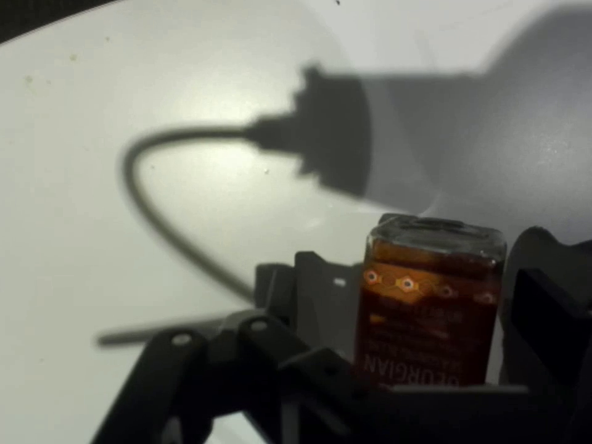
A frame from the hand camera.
Which has the lower depth value, point (36, 365) or point (201, 24)?
=> point (201, 24)
Which has the lower depth value, point (140, 221) or point (408, 326)?
=> point (408, 326)
Which has the lower depth value, point (315, 71) or point (374, 357)?
=> point (374, 357)
I'd like the distance from the camera to point (484, 66). Give it in centimetres. Number only.
=> 16.6
